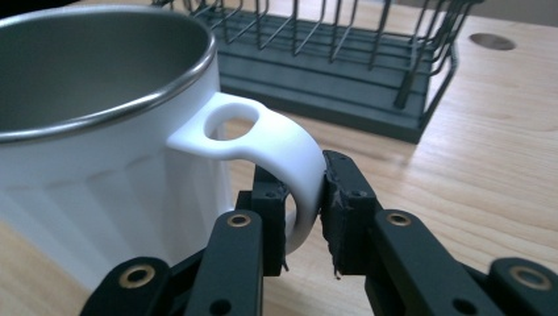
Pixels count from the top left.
Input: Say the depth of the mug near [99, 132].
1) 0.128 m
2) 0.059 m
Output: 2) 0.059 m
Input: Say the depth of the surface at [387, 157].
1) 0.200 m
2) 0.352 m
Output: 1) 0.200 m
Input: Say the depth of the surface at [71, 191].
1) 0.051 m
2) 0.080 m
Output: 2) 0.080 m
Input: Say the depth of the surface at [305, 62].
1) 0.076 m
2) 0.136 m
3) 0.242 m
4) 0.431 m
Output: 3) 0.242 m
